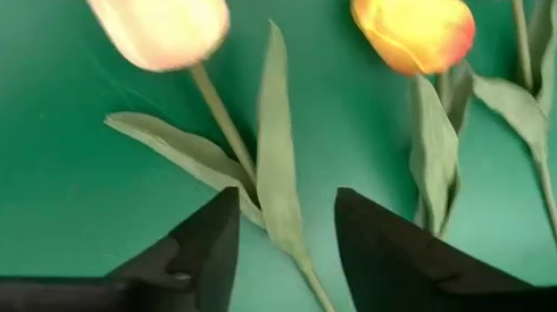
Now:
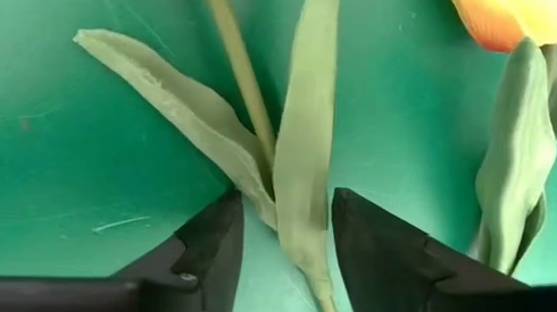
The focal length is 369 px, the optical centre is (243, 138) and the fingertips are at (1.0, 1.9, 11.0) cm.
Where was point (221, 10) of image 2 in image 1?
[207, 90]
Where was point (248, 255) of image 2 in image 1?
[245, 246]
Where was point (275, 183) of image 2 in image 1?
[259, 198]
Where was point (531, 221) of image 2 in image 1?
[452, 189]
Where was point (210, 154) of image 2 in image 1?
[209, 183]
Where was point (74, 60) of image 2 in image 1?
[104, 134]
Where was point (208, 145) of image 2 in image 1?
[208, 179]
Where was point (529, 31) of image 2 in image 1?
[420, 64]
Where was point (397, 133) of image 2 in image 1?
[346, 131]
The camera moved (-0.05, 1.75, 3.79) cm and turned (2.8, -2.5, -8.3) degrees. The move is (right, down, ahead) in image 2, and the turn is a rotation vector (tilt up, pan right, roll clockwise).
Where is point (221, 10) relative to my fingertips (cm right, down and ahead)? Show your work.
In image 1: (207, 90)
Lens distortion: small
Corrected for the turn = (207, 90) rotated by (-2.8, 2.5, 8.3) degrees = (229, 105)
Disparity in y = 105 - 10 = 95 px
Pixels from centre = 105 - 138 = -33 px
Depth = (focal length · move down - pixels from centre · move ahead) / disparity = (369 · 1.75 - (-33) · 3.79) / 95 = (645.75 - (-125.07)) / 95 = 770.82 / 95 = 8.1 cm
Right of the camera = (x - centre x) · depth / focal length = (221 - 243) · 8.1 / 369 = -0.5 cm
Down from the camera = (y - centre y) · depth / focal length = (10 - 138) · 8.1 / 369 = -2.8 cm
Offset = (right, down, depth) - fingertips = (-0.5, -2.8, 8.1) - (1.0, 1.9, 11.0) = (-1.5, -4.7, -2.9) cm
Between the fingers? no
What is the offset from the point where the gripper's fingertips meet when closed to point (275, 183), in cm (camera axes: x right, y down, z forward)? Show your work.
In image 1: (259, 198)
Lens distortion: small
Corrected for the turn = (259, 198) rotated by (-2.8, 2.5, 8.3) degrees = (265, 220)
Disparity in y = 220 - 183 = 37 px
Pixels from centre = 220 - 138 = 82 px
Depth = (focal length · move down - pixels from centre · move ahead) / disparity = (369 · 1.75 - 82 · 3.79) / 37 = (645.75 - 310.78) / 37 = 334.97 / 37 = 9.1 cm
Right of the camera = (x - centre x) · depth / focal length = (275 - 243) · 9.1 / 369 = 0.8 cm
Down from the camera = (y - centre y) · depth / focal length = (183 - 138) · 9.1 / 369 = 1.1 cm
Offset = (right, down, depth) - fingertips = (0.8, 1.1, 9.1) - (1.0, 1.9, 11.0) = (-0.2, -0.8, -1.9) cm
Between the fingers? maybe
